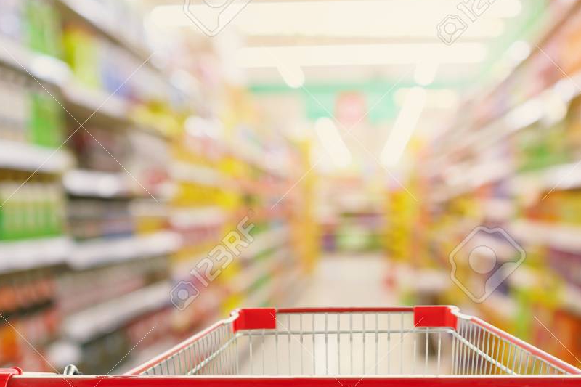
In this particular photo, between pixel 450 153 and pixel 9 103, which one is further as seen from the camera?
pixel 450 153

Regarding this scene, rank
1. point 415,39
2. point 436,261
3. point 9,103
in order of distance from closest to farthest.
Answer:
1. point 9,103
2. point 436,261
3. point 415,39

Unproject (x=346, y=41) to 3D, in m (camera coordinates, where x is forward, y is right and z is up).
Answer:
(9.27, 0.94, 2.47)

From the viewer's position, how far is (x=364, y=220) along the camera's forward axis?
16869mm

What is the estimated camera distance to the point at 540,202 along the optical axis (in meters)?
3.49

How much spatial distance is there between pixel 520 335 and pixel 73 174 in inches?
121

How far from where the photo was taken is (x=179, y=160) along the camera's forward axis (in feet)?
13.8

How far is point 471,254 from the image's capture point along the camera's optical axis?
5796 mm

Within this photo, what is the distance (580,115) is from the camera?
285 cm

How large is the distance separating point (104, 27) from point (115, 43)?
33 centimetres

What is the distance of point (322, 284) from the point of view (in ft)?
35.5

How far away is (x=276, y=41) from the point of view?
31.1ft

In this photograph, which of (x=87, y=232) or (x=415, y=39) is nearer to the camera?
(x=87, y=232)

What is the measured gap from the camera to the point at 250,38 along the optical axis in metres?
9.31

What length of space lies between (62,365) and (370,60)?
9.04 meters

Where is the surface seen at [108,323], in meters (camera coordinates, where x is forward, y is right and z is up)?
(2.84, -0.90, -0.65)

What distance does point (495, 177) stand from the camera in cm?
476

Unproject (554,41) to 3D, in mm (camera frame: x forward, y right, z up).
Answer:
(3365, 1632, 942)

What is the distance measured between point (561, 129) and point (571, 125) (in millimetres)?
159

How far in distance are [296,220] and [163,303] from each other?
24.1 ft

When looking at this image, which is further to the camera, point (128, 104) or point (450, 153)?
point (450, 153)

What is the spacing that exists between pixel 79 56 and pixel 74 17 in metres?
0.28

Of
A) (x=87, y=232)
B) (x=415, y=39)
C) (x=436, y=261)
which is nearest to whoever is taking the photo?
(x=87, y=232)
